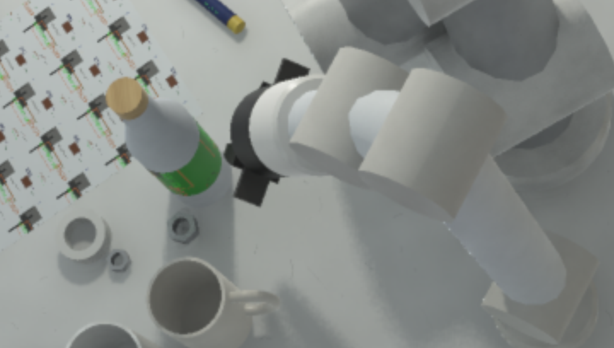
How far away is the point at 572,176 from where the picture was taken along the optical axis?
4.175 ft

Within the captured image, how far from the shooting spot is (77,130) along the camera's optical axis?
1.391 metres

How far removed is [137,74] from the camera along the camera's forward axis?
1.395 m

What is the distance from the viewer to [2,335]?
53.06 inches

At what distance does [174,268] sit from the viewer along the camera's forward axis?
4.077 ft

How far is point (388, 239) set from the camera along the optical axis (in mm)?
1301

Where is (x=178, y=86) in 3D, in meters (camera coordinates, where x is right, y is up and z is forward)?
(-0.122, 0.084, 1.383)

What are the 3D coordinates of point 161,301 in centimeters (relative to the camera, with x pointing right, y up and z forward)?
(-12.6, -11.0, 125.7)

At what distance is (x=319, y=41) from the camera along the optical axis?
45.80 inches

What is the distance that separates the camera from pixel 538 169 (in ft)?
4.123

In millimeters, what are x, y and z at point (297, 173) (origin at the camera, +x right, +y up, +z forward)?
(-7, 1, 1043)

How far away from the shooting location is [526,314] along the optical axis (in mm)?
1128
